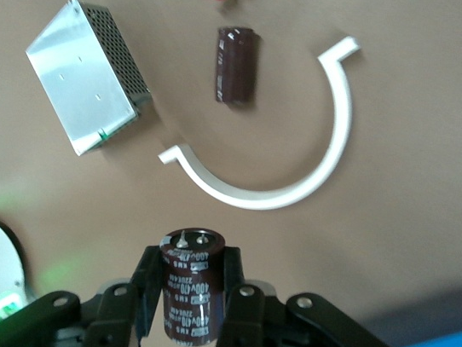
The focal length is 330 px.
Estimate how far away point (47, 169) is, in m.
0.444
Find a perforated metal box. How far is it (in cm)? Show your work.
Pixel: (79, 56)
Edge pixels: (58, 13), (117, 130)
Size in the image = √((117 - 58)² + (130 - 13)²) = 131 px
True size ≈ 13.1 cm
Distance = focal length × true size / size in the image = 330 × 13.1 / 131 = 33.0 cm
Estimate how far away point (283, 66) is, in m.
0.278
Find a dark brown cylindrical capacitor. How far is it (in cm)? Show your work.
Pixel: (237, 42)
Edge pixels: (234, 103), (237, 27)
Size in the image = √((237 - 234)² + (103 - 27)²) = 76 px
True size ≈ 6.1 cm
Distance = focal length × true size / size in the image = 330 × 6.1 / 76 = 26.5 cm
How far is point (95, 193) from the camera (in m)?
0.412
